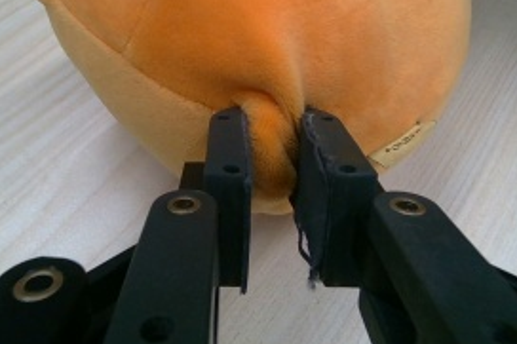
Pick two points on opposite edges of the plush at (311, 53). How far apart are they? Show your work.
Actual size ≈ 11.3 cm
Endpoints: (67, 53), (464, 53)
Size in the image = 464 - 67 = 397 px
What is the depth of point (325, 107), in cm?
10.4
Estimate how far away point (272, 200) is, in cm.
10.2
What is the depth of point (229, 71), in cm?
9.6
